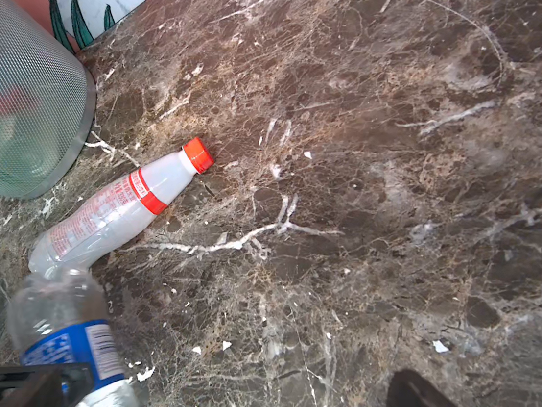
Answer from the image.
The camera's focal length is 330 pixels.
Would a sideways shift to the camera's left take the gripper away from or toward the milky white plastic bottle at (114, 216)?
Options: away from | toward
toward

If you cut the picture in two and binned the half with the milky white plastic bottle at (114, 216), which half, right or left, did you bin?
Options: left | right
left

